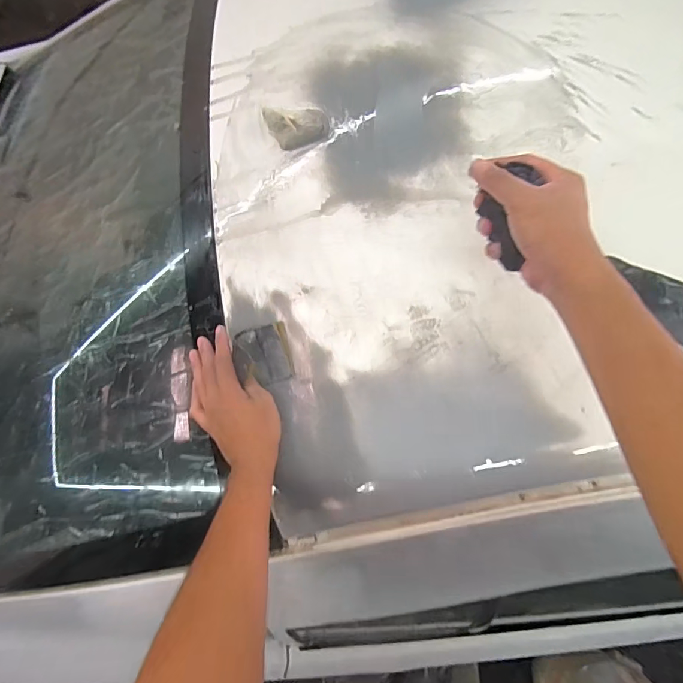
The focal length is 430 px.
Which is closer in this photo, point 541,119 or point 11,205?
point 541,119

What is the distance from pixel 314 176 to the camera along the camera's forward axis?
550mm

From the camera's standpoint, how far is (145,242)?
627mm

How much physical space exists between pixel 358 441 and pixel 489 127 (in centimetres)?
40.0

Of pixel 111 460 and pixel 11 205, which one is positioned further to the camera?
pixel 11 205

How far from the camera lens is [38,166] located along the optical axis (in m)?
0.778

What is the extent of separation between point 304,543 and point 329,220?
0.384 m

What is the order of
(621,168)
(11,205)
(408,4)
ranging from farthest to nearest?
(11,205), (408,4), (621,168)

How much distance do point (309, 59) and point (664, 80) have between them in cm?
43.9

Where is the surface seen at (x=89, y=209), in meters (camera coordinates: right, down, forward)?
(-0.395, -0.206, 0.673)

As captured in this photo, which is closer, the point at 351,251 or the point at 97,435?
the point at 351,251

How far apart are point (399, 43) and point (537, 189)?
35.8cm

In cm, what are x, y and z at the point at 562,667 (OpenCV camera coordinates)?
(68.6, 101.3, 133.6)

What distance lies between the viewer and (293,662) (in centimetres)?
71.3

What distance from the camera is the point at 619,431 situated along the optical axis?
30.6cm

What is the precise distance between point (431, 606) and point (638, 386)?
36.5 cm

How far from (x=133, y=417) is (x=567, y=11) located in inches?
30.30

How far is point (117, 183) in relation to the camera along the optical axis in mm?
665

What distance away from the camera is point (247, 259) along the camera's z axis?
1.824ft

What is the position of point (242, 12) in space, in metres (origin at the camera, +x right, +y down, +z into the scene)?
(-0.148, -0.493, 0.644)

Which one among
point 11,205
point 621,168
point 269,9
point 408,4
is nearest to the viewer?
point 621,168

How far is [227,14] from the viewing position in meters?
0.659

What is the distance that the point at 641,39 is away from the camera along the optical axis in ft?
1.696
